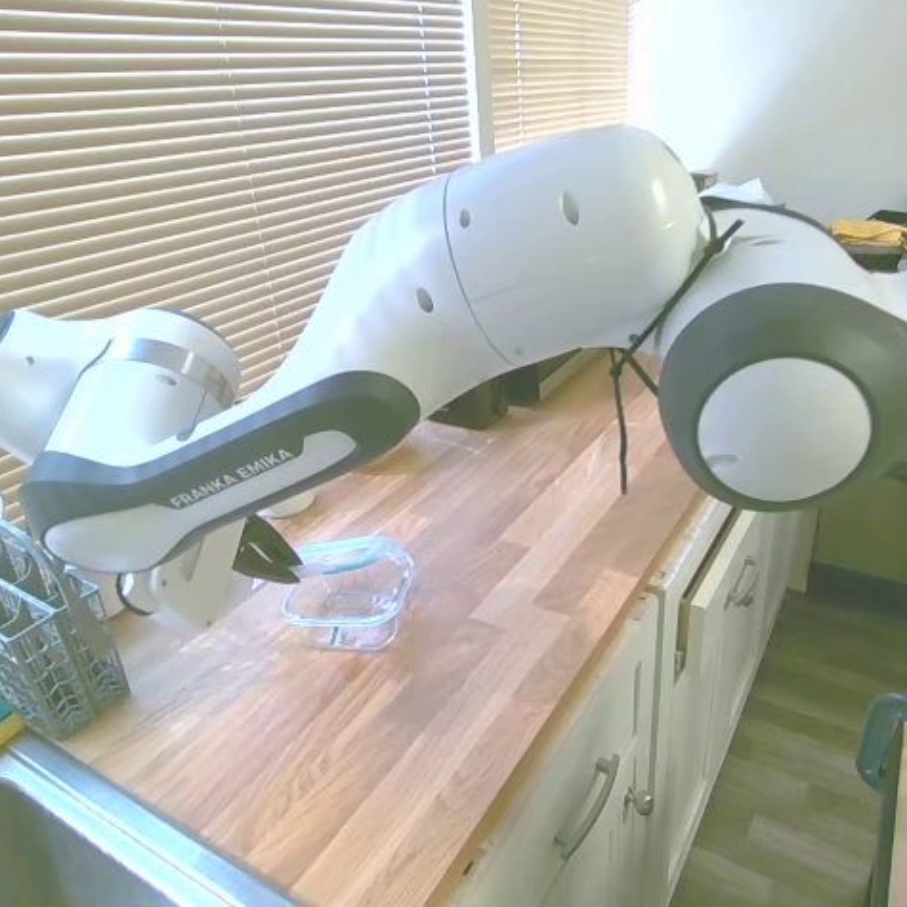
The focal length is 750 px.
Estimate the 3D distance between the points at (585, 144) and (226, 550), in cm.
46.5
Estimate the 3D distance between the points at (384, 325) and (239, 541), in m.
0.375
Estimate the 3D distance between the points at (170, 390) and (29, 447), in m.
0.124
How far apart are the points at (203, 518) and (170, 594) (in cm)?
18.9
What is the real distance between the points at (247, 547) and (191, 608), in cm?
9.0
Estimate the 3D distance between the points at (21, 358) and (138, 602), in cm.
20.5
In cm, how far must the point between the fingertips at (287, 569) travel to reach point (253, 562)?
6.3
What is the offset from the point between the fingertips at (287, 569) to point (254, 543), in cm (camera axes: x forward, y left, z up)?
-5.4, 1.6, 3.3
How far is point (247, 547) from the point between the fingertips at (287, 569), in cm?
7.3
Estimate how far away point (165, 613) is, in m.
0.596
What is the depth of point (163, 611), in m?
0.594
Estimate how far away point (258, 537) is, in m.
0.701
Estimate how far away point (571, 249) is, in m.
0.352
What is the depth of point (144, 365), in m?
0.472
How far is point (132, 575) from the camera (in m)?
0.576
